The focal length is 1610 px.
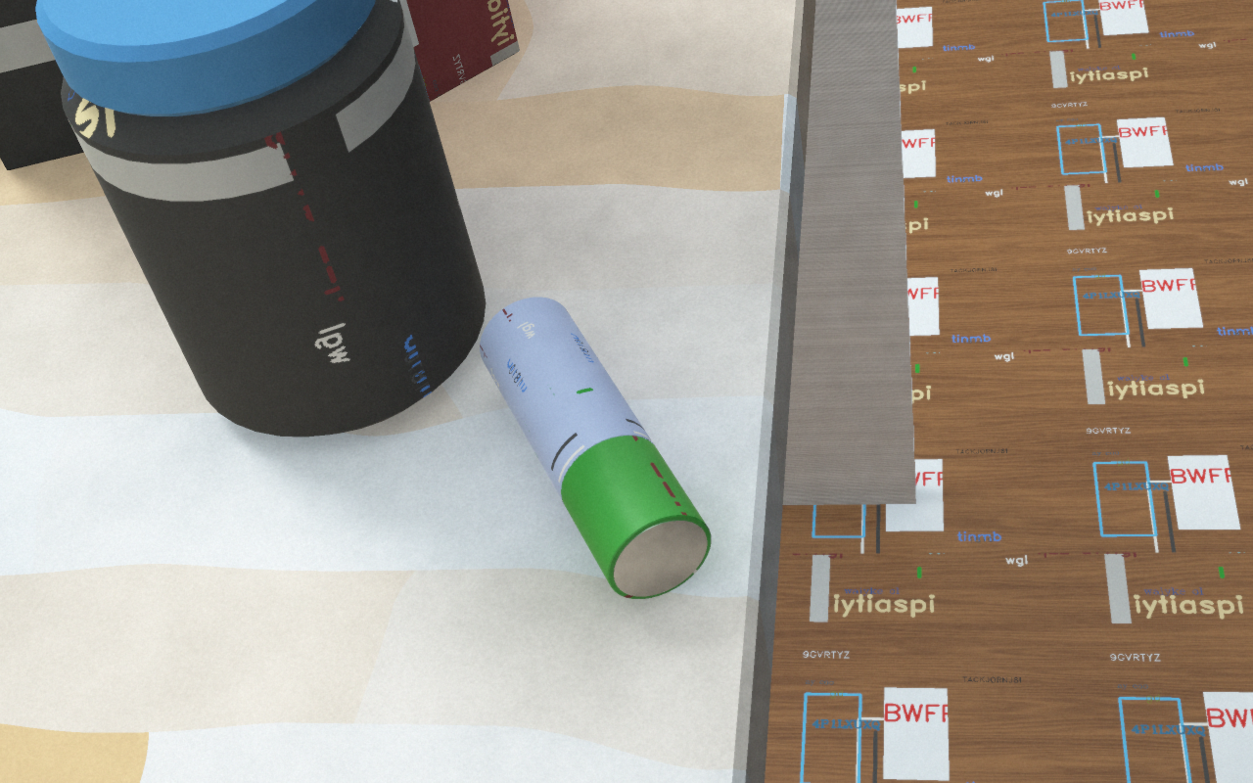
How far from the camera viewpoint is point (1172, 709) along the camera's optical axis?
1291 mm

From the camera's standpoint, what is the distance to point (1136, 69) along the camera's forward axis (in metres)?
1.876

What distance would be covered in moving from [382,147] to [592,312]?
7.5 centimetres

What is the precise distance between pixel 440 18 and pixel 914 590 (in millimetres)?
1073

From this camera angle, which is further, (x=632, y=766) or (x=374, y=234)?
(x=374, y=234)

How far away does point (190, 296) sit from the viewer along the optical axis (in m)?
0.315

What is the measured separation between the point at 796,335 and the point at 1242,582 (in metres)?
0.436

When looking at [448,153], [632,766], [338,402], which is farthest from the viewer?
[448,153]

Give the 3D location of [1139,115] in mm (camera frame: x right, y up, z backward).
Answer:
(581, 313, -1818)

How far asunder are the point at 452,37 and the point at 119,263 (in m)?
0.104

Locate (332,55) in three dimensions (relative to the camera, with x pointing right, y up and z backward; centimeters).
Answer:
(-5.3, 6.0, -28.9)

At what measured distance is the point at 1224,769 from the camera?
124.7cm

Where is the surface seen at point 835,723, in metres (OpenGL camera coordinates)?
(0.173, -0.275, -1.329)

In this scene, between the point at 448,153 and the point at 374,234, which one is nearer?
the point at 374,234

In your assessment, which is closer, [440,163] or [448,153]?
[440,163]

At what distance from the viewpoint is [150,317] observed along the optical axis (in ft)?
1.260

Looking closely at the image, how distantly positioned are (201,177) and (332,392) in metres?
0.058

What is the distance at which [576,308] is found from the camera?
1.190ft

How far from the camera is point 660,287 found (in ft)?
1.193

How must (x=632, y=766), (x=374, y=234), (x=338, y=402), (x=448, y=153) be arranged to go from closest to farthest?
(x=632, y=766) < (x=374, y=234) < (x=338, y=402) < (x=448, y=153)

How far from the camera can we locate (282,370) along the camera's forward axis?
1.065ft

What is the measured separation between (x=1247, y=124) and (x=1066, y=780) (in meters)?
0.862

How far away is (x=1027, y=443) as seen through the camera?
1.507 metres
